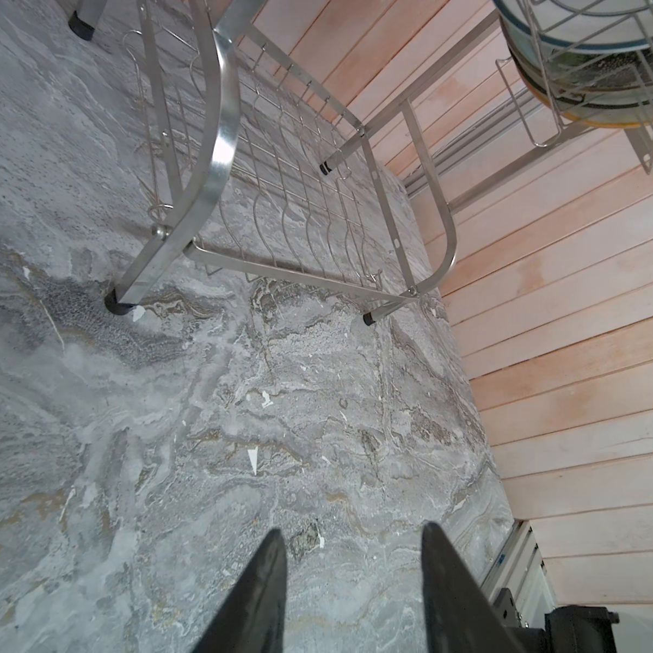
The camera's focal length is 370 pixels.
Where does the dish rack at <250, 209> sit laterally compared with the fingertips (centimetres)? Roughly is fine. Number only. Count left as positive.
11
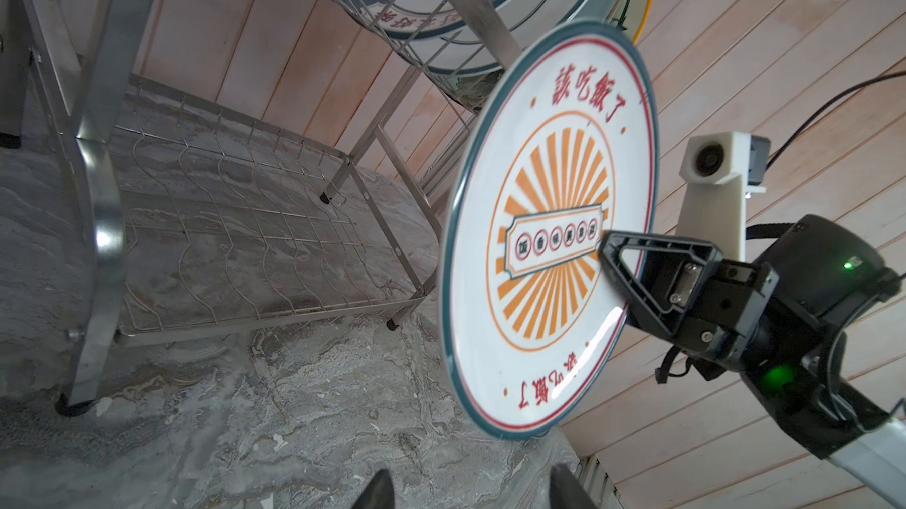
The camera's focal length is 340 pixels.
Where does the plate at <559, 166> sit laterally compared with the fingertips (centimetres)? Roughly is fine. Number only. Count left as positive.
-4
